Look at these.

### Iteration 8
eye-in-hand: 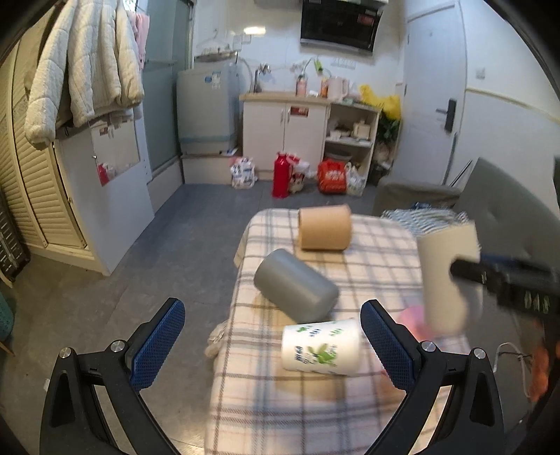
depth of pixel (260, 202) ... 1628 mm
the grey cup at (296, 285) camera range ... 256 mm
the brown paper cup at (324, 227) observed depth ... 360 mm

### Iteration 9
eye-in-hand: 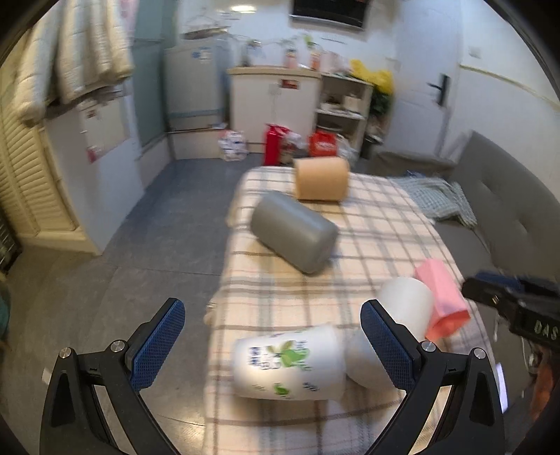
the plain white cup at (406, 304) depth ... 154 mm
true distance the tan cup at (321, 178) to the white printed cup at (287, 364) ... 289 mm
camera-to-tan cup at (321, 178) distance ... 342 mm

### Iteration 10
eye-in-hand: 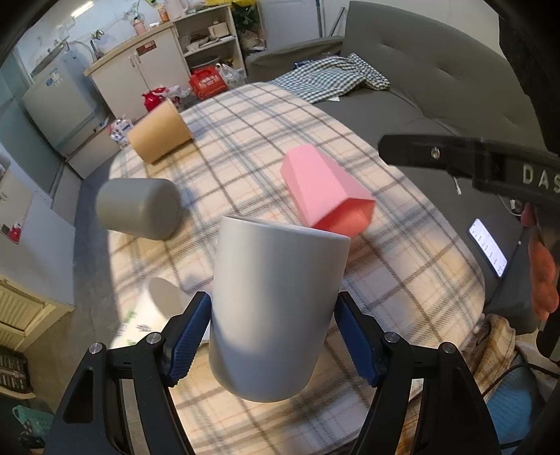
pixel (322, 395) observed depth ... 147 mm
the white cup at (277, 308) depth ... 88 mm
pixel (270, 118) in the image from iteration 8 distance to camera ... 1608 mm

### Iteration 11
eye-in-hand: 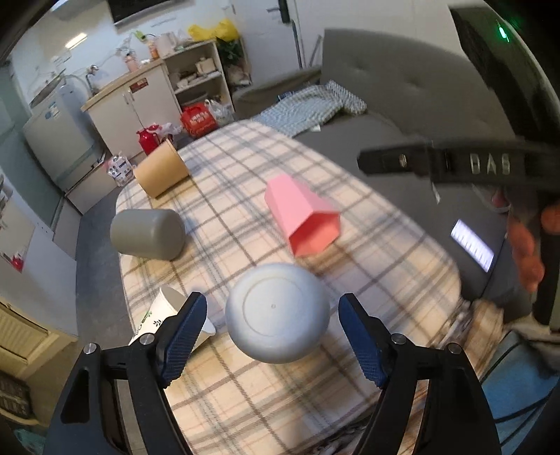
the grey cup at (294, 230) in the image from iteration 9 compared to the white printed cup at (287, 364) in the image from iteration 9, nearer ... The white printed cup
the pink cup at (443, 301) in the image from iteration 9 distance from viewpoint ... 176 mm
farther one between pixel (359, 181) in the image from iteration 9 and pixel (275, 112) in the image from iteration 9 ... Pixel (275, 112) in the image from iteration 9
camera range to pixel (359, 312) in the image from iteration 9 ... 231 mm
